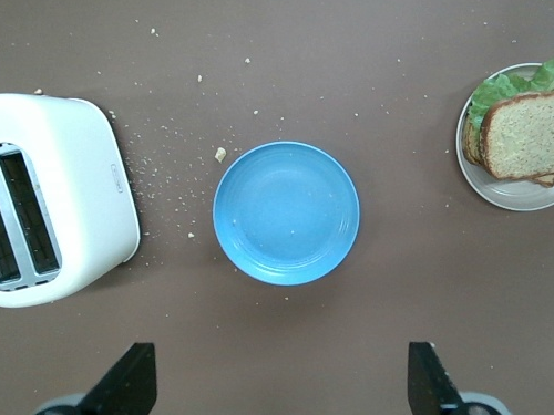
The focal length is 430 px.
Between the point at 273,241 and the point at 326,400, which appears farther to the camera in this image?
the point at 326,400

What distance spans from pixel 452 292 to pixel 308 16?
438 millimetres

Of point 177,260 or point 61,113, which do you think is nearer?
point 61,113

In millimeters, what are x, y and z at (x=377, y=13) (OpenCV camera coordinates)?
(134, -259, 552)

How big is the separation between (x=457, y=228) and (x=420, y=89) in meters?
0.203

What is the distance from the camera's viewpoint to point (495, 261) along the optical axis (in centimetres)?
59.9

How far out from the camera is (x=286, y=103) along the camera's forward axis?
580mm

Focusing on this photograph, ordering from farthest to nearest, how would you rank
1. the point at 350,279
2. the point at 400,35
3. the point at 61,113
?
the point at 350,279, the point at 400,35, the point at 61,113

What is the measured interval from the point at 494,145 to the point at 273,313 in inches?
14.92

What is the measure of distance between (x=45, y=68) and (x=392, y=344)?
0.620 meters

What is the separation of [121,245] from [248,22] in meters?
0.332

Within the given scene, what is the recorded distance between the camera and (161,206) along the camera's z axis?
0.614 metres

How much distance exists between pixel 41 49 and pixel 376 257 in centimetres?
53.7

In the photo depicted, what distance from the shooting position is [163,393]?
0.664 m

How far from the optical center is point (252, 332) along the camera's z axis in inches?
25.16

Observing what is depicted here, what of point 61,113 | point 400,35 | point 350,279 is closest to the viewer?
point 61,113

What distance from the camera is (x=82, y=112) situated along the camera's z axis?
0.532 metres

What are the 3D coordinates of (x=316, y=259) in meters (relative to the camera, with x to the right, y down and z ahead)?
(0.056, 0.073, 0.604)

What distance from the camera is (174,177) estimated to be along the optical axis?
606mm

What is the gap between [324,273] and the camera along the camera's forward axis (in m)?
0.591

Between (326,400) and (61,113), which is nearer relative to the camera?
(61,113)

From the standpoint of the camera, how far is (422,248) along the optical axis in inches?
23.71

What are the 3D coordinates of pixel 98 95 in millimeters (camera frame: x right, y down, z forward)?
(-241, -152, 592)
